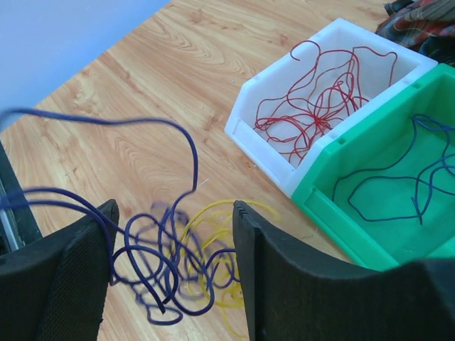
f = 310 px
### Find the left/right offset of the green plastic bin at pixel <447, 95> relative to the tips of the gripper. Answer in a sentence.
Measured sideways from the fingers, the position of the green plastic bin at pixel <447, 95> is 248 mm right.

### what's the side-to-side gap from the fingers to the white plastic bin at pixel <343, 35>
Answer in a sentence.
In the left-right direction, the white plastic bin at pixel <343, 35> is displaced from the claw by 182 mm right.

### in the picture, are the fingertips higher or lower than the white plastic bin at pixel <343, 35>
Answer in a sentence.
In the picture, the fingertips appear lower than the white plastic bin at pixel <343, 35>.

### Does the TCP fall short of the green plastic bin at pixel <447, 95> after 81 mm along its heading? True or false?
true

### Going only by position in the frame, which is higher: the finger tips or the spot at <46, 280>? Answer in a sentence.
The finger tips are higher in the frame.

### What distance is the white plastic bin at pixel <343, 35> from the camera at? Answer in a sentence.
The white plastic bin at pixel <343, 35> is at a depth of 346 mm.

